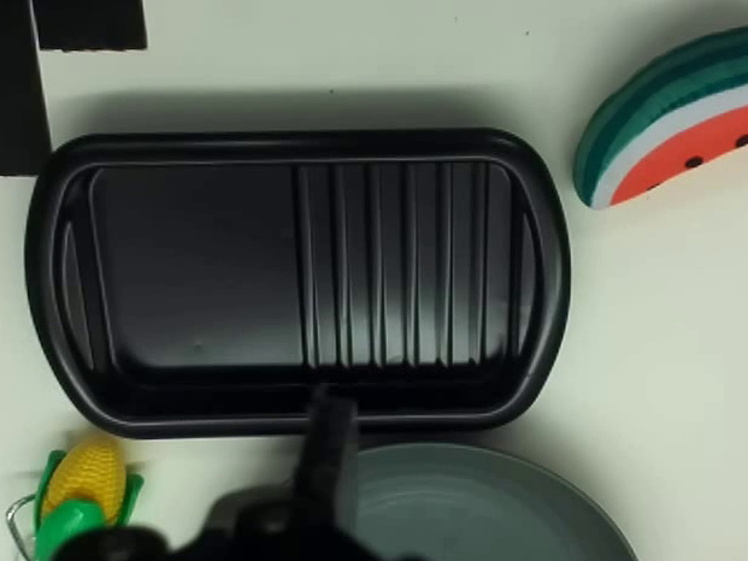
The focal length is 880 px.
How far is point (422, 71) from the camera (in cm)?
41.3
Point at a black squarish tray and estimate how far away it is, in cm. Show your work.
Location: (294, 279)
Endpoints: (27, 288), (570, 279)
Span in the image = √((570 − 27)² + (288 − 279)²) = 543 px
Physical span ≈ 25.8 cm
Depth = focal length × physical span / span in the image = 880 × 25.8 / 543 = 41.8 cm
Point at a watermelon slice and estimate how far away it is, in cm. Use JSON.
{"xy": [723, 118], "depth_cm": 38.5}
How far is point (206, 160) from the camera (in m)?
0.408
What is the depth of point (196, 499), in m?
0.493
